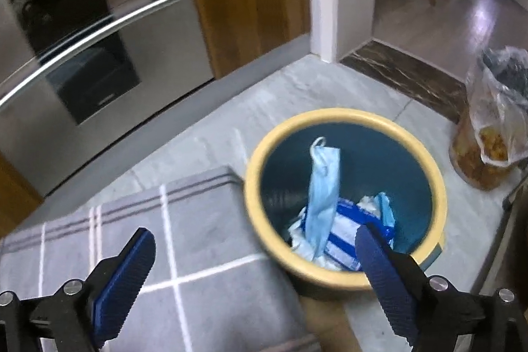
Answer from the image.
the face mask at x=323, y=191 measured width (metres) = 0.05
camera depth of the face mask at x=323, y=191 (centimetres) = 39
